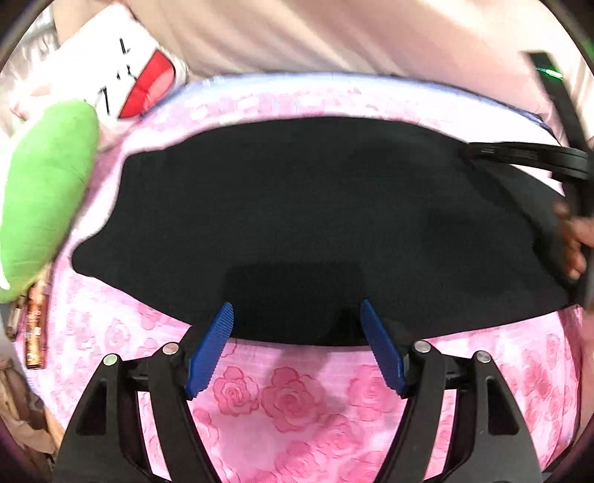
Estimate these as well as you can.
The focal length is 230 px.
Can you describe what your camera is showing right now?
A piece of black fabric is spread out on a pink floral sheet, with your blue-tipped gripper fingers in front, cushions at the left and a hand holding another black device at the right.
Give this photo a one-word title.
Laundry
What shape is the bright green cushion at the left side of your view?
Rounded and elongated
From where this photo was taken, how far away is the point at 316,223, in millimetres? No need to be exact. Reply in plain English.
Looks like 165 millimeters.
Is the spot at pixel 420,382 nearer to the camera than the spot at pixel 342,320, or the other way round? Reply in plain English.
the spot at pixel 420,382
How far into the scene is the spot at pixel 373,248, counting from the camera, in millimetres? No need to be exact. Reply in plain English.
152 millimeters or so.
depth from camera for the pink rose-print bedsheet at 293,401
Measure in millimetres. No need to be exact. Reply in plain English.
About 112 millimeters.
